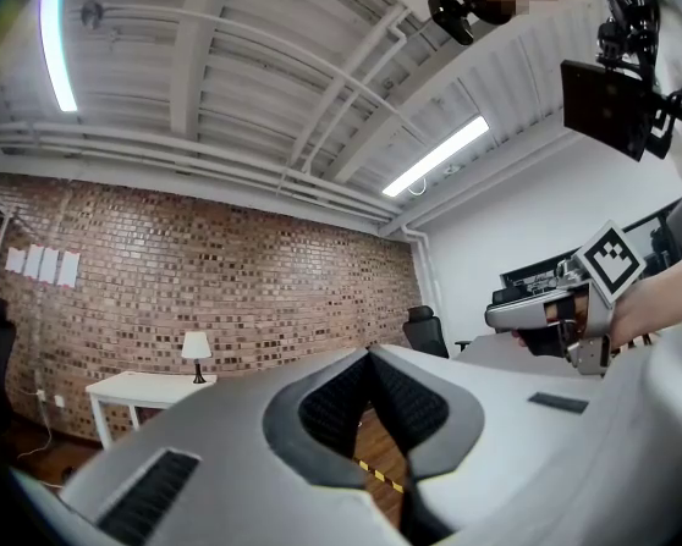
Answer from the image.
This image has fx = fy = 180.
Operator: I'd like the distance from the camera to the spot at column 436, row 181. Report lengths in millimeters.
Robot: Maybe 2260 millimeters.
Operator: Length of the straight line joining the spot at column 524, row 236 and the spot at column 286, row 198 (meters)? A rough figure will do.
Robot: It's about 3.01 meters.
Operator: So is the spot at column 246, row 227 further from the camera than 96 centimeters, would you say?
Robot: Yes.
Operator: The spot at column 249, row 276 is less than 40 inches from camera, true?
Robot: No.
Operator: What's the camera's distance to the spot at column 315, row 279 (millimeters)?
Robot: Approximately 1993 millimeters.
